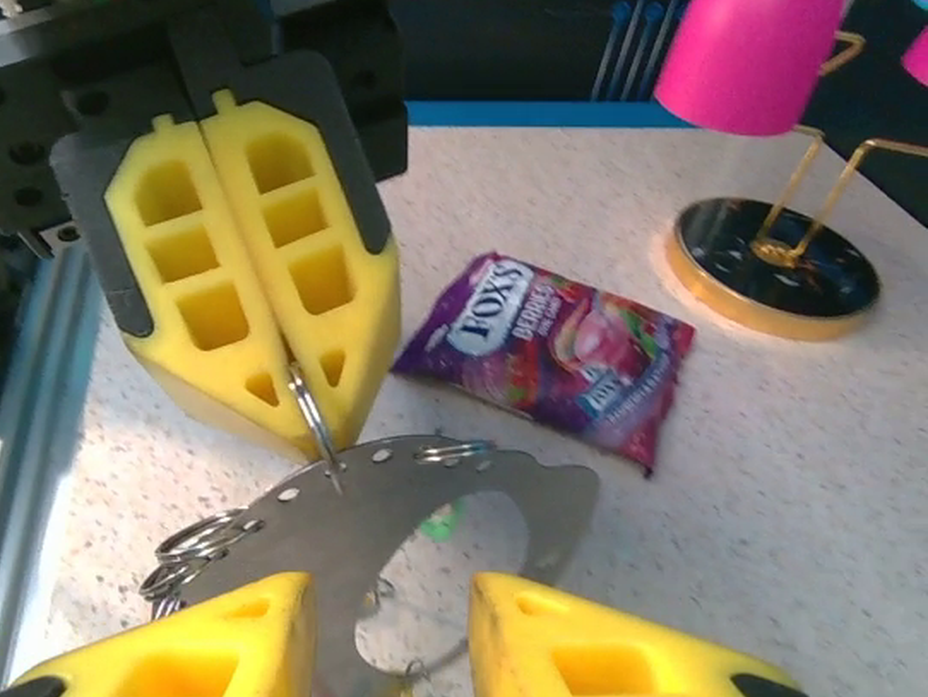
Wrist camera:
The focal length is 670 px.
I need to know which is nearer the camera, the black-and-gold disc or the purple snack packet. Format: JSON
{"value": "purple snack packet"}
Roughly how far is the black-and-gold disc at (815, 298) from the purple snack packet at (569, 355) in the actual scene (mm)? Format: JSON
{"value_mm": 221}
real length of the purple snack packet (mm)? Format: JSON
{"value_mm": 162}
